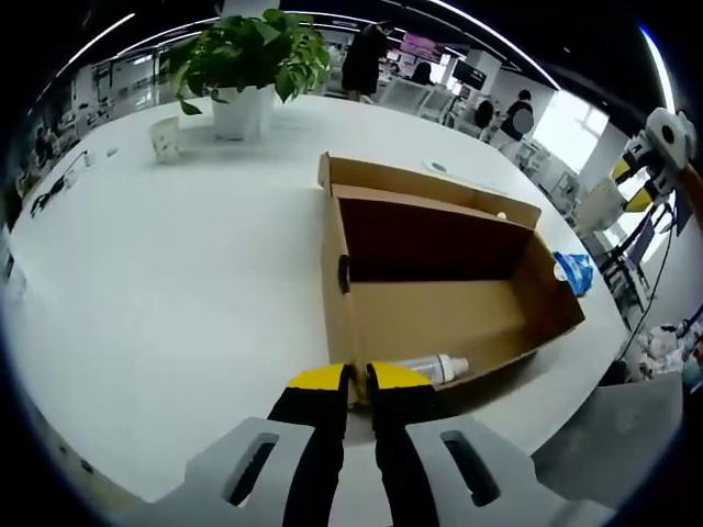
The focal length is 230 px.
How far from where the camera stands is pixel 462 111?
250.1cm

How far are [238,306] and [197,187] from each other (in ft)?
0.762

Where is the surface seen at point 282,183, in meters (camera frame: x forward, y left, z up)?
(0.332, 0.119, 0.120)

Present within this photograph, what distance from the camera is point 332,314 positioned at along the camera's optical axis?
0.175m

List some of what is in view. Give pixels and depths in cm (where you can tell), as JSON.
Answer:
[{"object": "blue packet", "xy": [573, 272]}, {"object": "small white cup", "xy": [164, 139]}, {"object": "white table", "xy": [154, 276]}, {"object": "white pot", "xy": [242, 114], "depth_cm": 35.7}, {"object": "green plant", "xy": [248, 53]}, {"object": "shoe box", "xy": [439, 280], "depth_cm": 27.5}]

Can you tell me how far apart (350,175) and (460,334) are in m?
0.259

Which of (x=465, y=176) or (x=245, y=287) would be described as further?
(x=465, y=176)

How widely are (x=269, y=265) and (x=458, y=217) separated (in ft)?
0.675

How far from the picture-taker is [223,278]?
211mm

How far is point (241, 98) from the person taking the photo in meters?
0.321

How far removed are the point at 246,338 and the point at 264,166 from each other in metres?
0.299

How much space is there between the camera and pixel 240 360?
0.167 metres

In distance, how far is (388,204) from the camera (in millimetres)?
200

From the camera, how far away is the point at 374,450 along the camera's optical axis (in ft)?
0.474

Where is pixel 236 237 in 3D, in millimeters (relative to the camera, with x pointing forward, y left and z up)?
(247, 146, 28)

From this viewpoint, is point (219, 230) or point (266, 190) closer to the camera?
point (219, 230)

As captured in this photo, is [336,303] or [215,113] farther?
[215,113]

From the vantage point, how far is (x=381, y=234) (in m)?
0.222
